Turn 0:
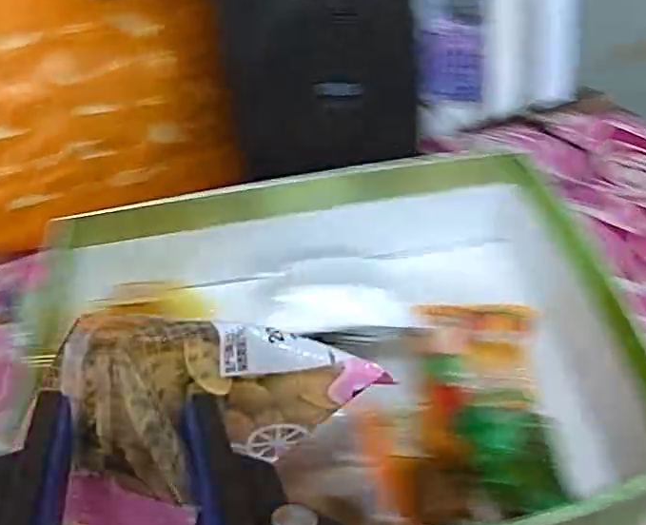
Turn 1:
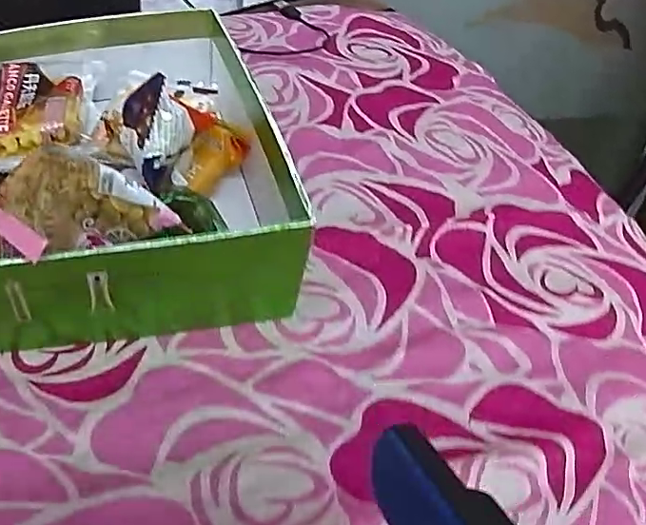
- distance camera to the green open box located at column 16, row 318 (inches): 9.0
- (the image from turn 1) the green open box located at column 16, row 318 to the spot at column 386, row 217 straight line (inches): 8.5
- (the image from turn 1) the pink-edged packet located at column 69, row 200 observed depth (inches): 8.7
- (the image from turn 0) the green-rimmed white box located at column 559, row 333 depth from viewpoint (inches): 12.3
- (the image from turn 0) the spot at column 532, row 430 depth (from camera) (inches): 9.5
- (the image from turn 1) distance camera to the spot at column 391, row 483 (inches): 4.2
